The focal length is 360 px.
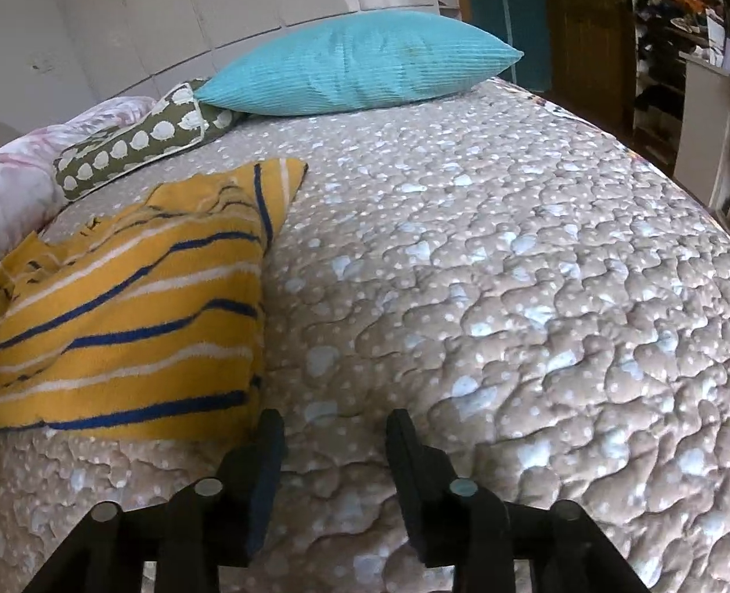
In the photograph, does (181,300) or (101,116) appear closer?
(181,300)

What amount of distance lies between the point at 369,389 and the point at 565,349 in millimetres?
82

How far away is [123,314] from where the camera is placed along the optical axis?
139 millimetres

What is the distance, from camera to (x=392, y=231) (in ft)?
0.68

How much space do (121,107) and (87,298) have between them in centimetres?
114.4

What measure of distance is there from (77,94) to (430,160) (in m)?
2.36

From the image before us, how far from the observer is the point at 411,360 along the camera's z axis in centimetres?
14.0

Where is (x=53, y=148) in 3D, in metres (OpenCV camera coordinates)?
(-0.674, -0.353, 0.514)

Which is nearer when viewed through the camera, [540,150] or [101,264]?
[101,264]

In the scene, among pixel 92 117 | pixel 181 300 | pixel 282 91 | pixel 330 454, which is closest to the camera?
pixel 330 454

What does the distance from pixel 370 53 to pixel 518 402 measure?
42.9cm

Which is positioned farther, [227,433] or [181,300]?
[181,300]

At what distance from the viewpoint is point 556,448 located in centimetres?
10.0

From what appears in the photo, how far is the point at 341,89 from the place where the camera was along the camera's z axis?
1.326ft

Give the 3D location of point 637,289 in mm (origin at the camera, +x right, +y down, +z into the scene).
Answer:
(138, -7, 142)

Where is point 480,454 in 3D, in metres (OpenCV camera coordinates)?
(0.039, 0.051, 0.106)

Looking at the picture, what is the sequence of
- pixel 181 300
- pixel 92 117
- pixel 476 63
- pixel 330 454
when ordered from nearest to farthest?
pixel 330 454 < pixel 181 300 < pixel 476 63 < pixel 92 117

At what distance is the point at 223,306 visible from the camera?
0.457 feet

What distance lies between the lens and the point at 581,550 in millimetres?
47

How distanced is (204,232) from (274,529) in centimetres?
13.9

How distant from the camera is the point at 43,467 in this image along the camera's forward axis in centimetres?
11.6

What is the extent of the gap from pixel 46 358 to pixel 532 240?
10.97 inches

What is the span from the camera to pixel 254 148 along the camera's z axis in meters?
0.41
